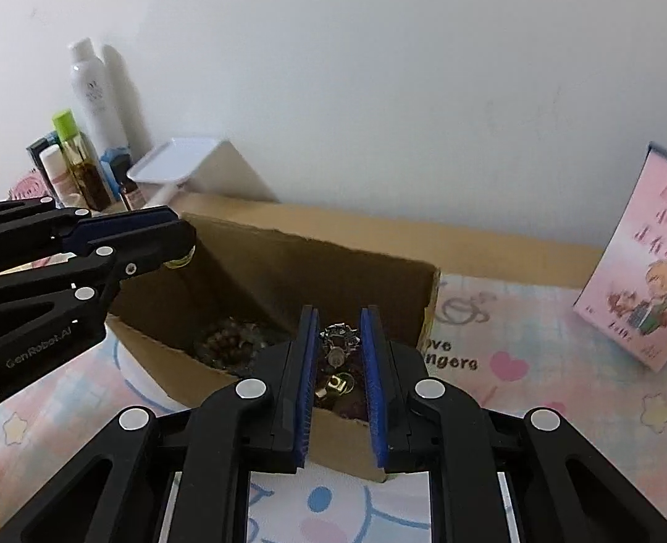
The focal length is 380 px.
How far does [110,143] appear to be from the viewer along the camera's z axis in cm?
43.0

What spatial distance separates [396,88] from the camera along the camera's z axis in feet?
1.05

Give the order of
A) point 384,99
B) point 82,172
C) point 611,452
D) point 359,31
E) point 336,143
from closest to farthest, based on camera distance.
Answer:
point 611,452 < point 359,31 < point 384,99 < point 336,143 < point 82,172

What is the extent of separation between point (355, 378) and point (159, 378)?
137 millimetres

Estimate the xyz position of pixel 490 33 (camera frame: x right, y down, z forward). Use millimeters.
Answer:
(134, -197, 256)

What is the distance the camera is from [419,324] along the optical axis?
23.0 centimetres

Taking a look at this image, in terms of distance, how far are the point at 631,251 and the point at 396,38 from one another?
0.27 metres

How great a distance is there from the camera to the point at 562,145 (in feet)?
0.98

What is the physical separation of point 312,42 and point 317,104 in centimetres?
6.5

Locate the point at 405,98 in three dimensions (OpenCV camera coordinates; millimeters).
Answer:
(68, -160, 325)

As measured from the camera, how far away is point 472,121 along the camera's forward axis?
318mm

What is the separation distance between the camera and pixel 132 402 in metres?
0.27

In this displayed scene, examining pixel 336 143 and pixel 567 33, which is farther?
pixel 336 143

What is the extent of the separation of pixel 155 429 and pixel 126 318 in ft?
0.57

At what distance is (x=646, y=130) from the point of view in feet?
0.82

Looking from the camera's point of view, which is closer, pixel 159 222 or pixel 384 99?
pixel 159 222

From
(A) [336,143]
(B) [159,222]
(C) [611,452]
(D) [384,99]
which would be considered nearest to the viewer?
(B) [159,222]

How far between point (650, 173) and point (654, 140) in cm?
9.9

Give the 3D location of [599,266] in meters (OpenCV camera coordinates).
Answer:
(0.212, 0.002, 0.250)

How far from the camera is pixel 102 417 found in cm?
26.1

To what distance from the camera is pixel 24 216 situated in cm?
13.6

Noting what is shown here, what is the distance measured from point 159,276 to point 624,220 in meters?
0.34
